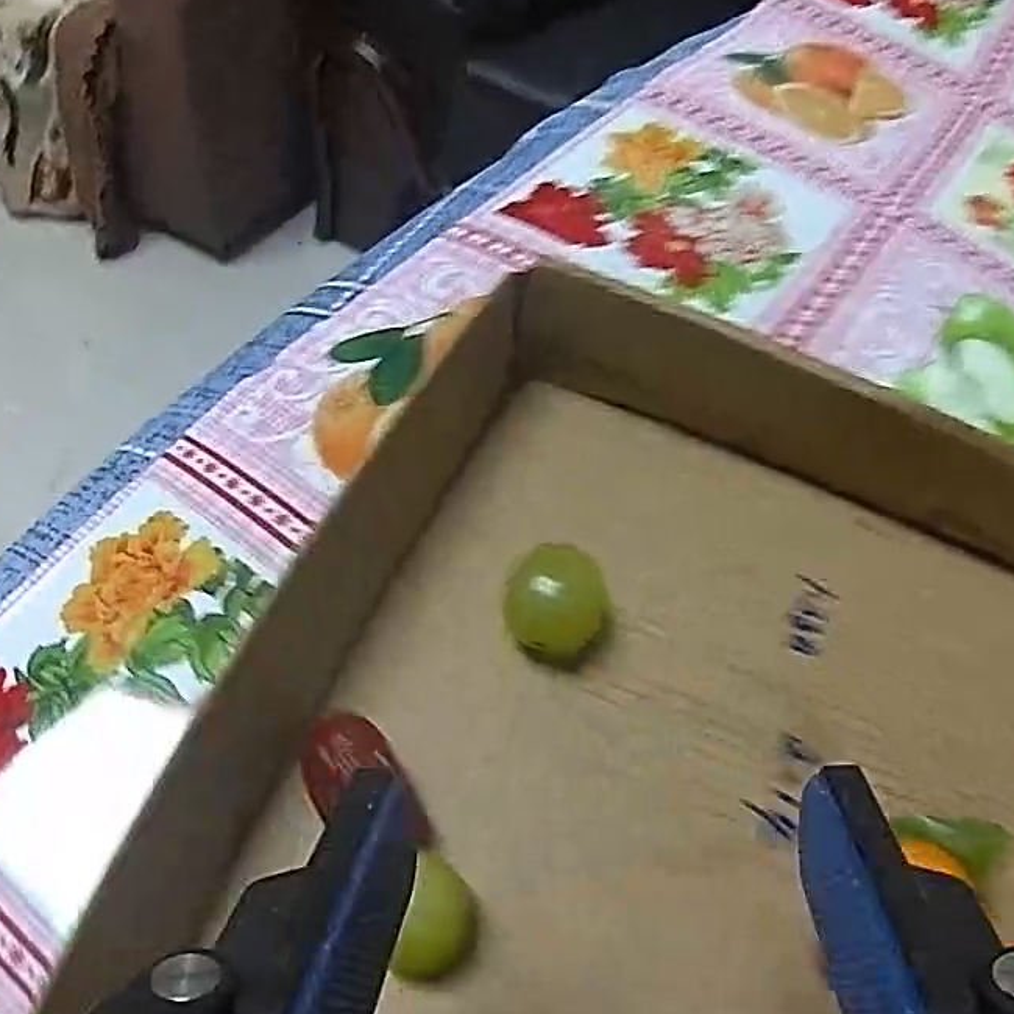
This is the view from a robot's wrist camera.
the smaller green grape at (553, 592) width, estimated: 2.5 cm
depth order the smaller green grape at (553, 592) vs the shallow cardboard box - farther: the shallow cardboard box
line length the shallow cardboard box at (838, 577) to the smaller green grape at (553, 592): 8.1 cm
